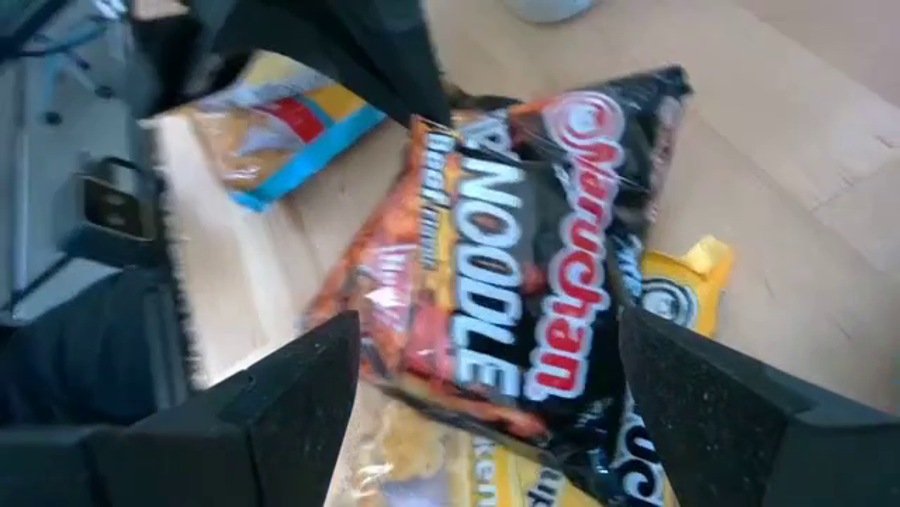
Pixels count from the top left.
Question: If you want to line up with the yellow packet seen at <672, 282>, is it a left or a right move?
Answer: right

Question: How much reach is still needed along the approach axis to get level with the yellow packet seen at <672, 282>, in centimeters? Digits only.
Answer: 4.5

